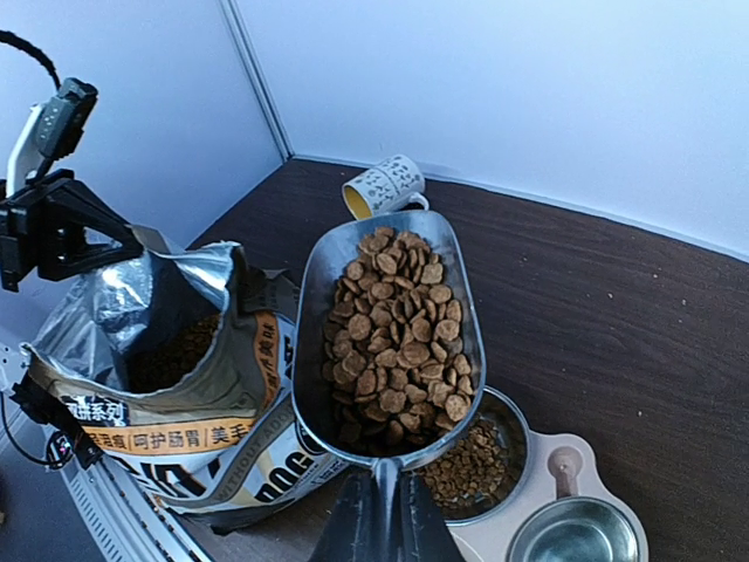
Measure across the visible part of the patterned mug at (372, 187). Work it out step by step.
Physical size ≈ 14.2 cm
Edges: (342, 192), (424, 180)
Size in pixels = √((424 - 342)² + (192 - 180)²) = 83 px
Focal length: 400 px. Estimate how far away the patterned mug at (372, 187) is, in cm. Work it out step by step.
Distance = focal length · physical size / size in pixels = 400 · 14.2 / 83 = 68.4 cm
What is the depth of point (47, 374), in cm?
19.1
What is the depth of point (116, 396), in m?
0.196
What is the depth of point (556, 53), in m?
0.470
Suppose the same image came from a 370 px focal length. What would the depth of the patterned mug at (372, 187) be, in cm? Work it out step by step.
Distance = focal length · physical size / size in pixels = 370 · 14.2 / 83 = 63.3 cm
